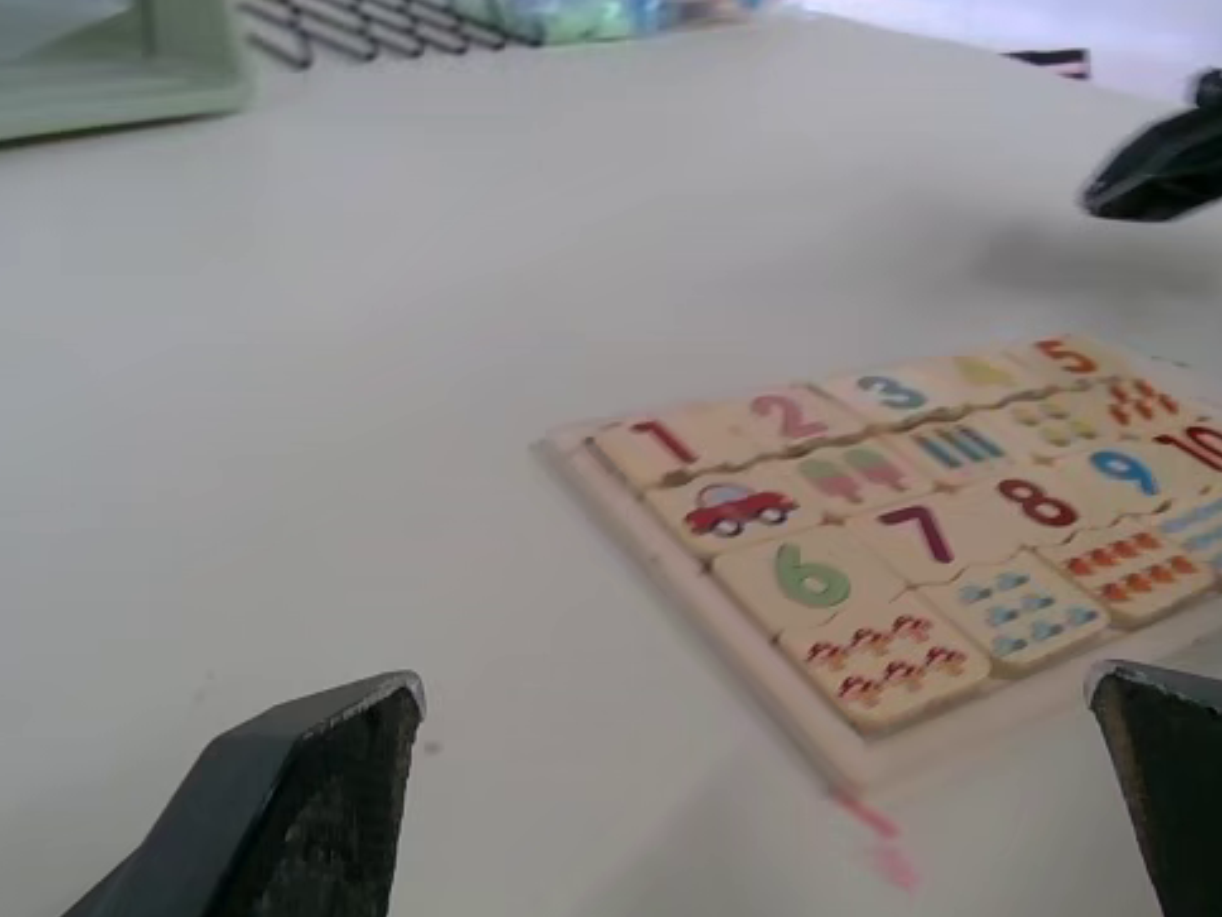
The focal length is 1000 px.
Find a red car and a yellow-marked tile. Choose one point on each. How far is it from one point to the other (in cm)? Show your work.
Red car: pixel (730, 509), depth ≈ 23.3 cm
Yellow-marked tile: pixel (799, 579), depth ≈ 21.5 cm
Offset across the image ≈ 2.2 cm
Depth offset = 23.3 - 21.5 = 1.8 cm
Distance = √(offset across the image² + depth offset²) = √(2.2² + 1.8²) = 2.8 cm
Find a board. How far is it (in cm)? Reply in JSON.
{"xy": [910, 549], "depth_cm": 22.8}
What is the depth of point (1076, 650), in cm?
20.9
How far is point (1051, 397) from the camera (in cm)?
29.9
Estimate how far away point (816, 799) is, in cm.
17.3
